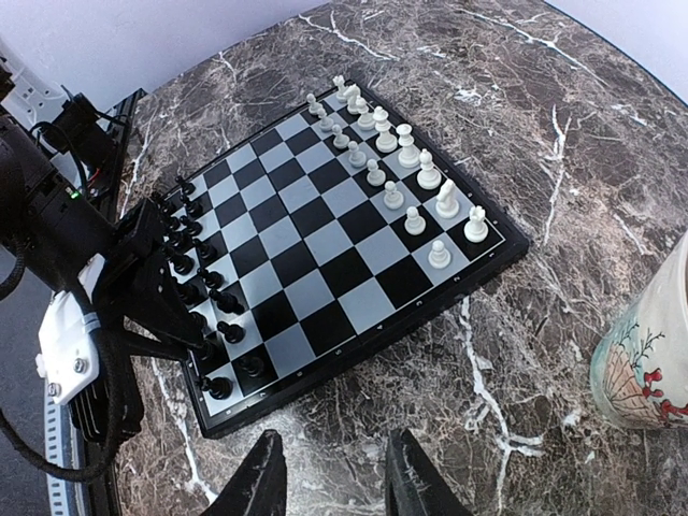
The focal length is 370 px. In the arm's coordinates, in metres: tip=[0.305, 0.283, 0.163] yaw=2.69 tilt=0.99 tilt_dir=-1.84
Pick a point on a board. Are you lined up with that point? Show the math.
Board: at (333, 282)
Where the gripper would land if lowered straight down: (398, 447)
Offset right in the image ≈ -0.039 m
Offset up in the image ≈ 0.121 m
Image right, in the arm's axes = (cos(yaw), sin(yaw)) = (cos(2.69), sin(2.69)) = (-0.900, 0.436)
Image up, in the arm's axes = (-sin(yaw), cos(yaw)) = (-0.436, -0.900)
Move = offset right × image right + offset up × image up = -0.039 × (-0.900, 0.436) + 0.121 × (-0.436, -0.900) = (-0.018, -0.126) m
New position = tip + move = (0.305, 0.283) + (-0.018, -0.126) = (0.287, 0.157) m
Distance to move = √((-0.018)² + (-0.126)²) = 0.127 m
Lined up (within 0.02 m)? 0.127 ≥ 0.02, so no
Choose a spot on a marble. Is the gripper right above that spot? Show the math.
Marble: at (564, 129)
Where the gripper would land if lowered straight down: (398, 447)
Offset right in the image ≈ 0.193 m
Offset up in the image ≈ 0.254 m
Image right, in the arm's axes = (cos(yaw), sin(yaw)) = (cos(2.69), sin(2.69)) = (-0.900, 0.436)
Image up, in the arm's axes = (-sin(yaw), cos(yaw)) = (-0.436, -0.900)
Move = offset right × image right + offset up × image up = 0.193 × (-0.900, 0.436) + 0.254 × (-0.436, -0.900) = (-0.284, -0.144) m
New position = tip + move = (0.305, 0.283) + (-0.284, -0.144) = (0.021, 0.139) m
Distance to move = √((-0.284)² + (-0.144)²) = 0.318 m
Lined up (within 0.02 m)? 0.318 ≥ 0.02, so no
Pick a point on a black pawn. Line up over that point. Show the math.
Black pawn: at (232, 332)
Where the gripper would land if lowered straight down: (398, 447)
Offset right in the image ≈ -0.118 m
Offset up in the image ≈ 0.086 m
Image right, in the arm's axes = (cos(yaw), sin(yaw)) = (cos(2.69), sin(2.69)) = (-0.900, 0.436)
Image up, in the arm's axes = (-sin(yaw), cos(yaw)) = (-0.436, -0.900)
Move = offset right × image right + offset up × image up = -0.118 × (-0.900, 0.436) + 0.086 × (-0.436, -0.900) = (0.069, -0.129) m
New position = tip + move = (0.305, 0.283) + (0.069, -0.129) = (0.374, 0.154) m
Distance to move = √(0.069² + (-0.129)²) = 0.146 m
Lined up before moving (within 0.02 m)? 0.146 ≥ 0.02, so no
